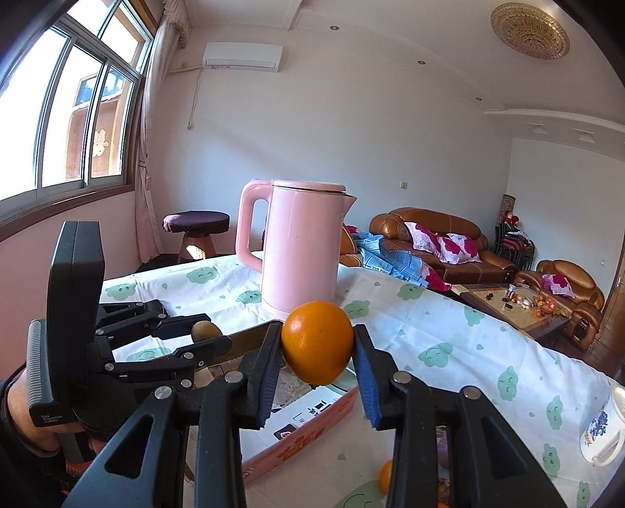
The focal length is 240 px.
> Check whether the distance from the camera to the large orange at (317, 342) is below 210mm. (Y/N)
Y
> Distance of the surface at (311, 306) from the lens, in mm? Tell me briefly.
From where the picture was taken, the surface at (311, 306) is about 112mm away.
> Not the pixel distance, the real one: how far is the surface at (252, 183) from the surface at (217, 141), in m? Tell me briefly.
The surface at (217, 141) lies at a distance from the surface at (252, 183) of about 2.159m.
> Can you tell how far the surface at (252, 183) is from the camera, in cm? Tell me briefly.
In camera coordinates, the surface at (252, 183) has a depth of 38.0cm.
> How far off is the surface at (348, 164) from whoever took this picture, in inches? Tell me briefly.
From the lens, the surface at (348, 164) is about 96.6in away.
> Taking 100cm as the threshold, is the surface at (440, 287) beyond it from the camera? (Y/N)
Y
